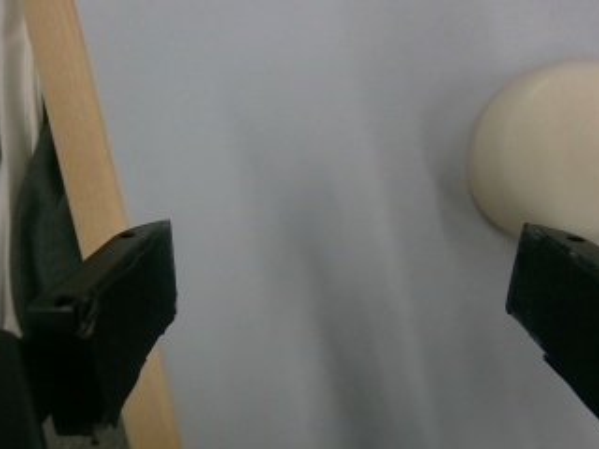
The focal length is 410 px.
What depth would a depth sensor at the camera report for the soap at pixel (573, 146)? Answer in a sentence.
The soap at pixel (573, 146) sits 5.3 inches from the camera.
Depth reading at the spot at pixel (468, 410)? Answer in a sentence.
The spot at pixel (468, 410) appears at a camera distance of 6.8 inches.
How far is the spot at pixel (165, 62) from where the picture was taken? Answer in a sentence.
The z-distance from the camera to the spot at pixel (165, 62) is 7.0 inches.
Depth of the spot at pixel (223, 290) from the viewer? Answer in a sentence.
The estimated depth of the spot at pixel (223, 290) from the camera is 7.0 inches.
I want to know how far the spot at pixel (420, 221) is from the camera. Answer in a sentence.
From the lens, the spot at pixel (420, 221) is about 6.8 inches away.
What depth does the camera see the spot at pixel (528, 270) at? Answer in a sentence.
The spot at pixel (528, 270) appears at a camera distance of 3.2 inches.
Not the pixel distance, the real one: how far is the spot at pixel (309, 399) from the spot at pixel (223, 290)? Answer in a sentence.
From the spot at pixel (309, 399) to the spot at pixel (223, 290) it is 2.4 inches.
